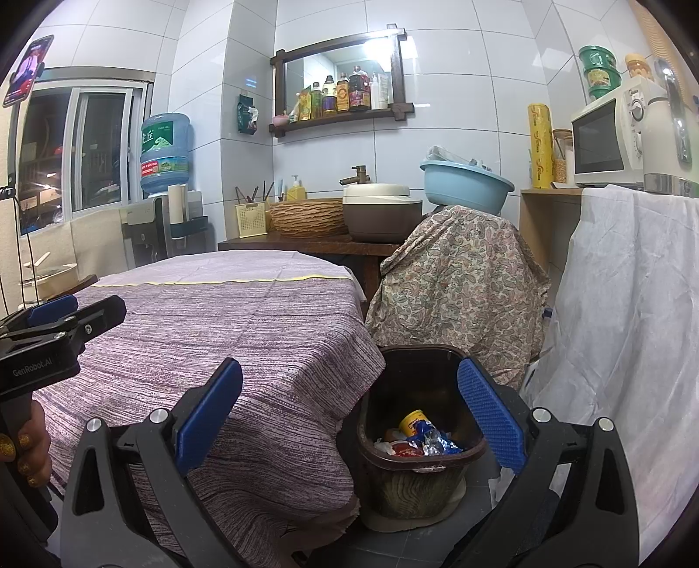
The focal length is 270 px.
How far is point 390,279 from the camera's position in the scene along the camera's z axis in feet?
2.78

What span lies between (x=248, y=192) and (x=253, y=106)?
449mm

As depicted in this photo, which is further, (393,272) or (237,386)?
(393,272)

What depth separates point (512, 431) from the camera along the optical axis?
6.1cm

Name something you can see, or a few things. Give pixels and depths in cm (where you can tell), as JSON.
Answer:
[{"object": "white draped sheet", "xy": [625, 328]}, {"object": "dark brown trash bin", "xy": [420, 367], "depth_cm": 56.1}, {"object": "round table", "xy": [227, 332], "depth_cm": 31.9}]

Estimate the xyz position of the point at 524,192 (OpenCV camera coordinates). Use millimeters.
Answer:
(739, -380, 920)

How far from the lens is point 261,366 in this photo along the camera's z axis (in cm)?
25.4

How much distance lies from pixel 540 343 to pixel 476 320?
0.27 meters

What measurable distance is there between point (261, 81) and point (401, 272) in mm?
1278

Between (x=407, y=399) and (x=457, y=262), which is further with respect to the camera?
(x=457, y=262)

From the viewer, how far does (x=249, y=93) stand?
3.472ft

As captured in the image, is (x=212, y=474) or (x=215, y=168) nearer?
(x=212, y=474)

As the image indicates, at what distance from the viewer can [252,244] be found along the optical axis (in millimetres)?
1006

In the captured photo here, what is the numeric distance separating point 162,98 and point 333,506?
1.86m

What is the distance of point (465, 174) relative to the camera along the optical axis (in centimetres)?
72.4

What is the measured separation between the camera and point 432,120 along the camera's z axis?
40.28 inches

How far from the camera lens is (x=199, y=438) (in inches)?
2.58

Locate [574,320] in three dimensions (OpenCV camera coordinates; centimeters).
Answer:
(44.3, 7.6, 39.2)
